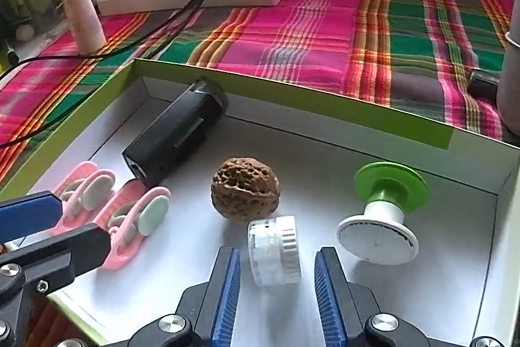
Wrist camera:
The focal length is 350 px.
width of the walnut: 30 mm.
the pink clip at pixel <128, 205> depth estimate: 161 mm.
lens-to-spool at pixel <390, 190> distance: 136 mm.
